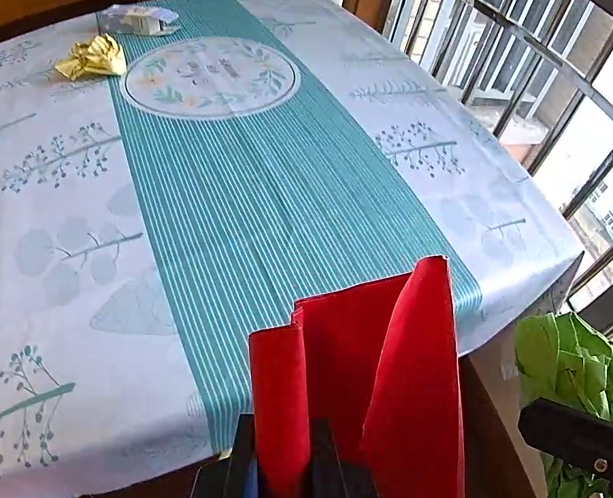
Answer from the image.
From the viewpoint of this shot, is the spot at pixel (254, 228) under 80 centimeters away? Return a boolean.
True
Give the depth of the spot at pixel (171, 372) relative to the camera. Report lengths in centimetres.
26.7
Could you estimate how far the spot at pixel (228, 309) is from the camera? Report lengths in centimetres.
30.3
